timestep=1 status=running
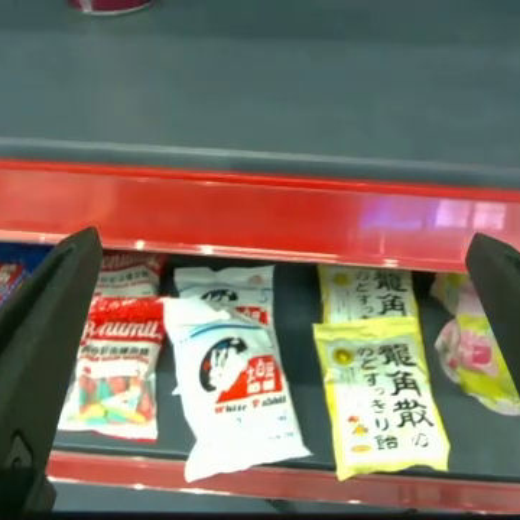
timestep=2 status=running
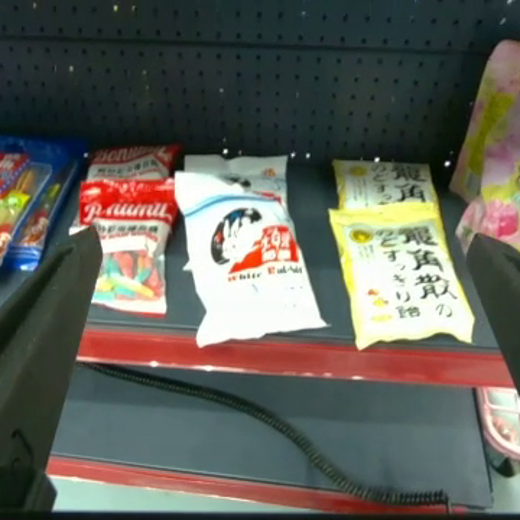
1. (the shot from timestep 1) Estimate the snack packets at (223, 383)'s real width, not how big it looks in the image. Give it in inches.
5.0 inches
